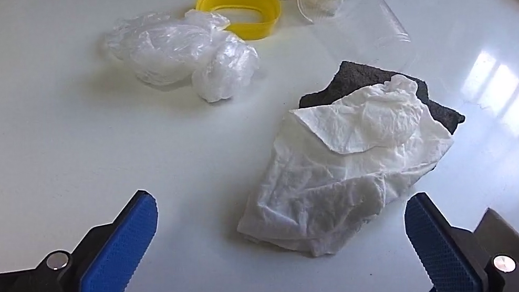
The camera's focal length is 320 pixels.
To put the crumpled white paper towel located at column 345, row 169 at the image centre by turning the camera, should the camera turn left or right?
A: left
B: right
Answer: B
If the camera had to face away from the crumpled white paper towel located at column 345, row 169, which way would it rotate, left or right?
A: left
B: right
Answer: A
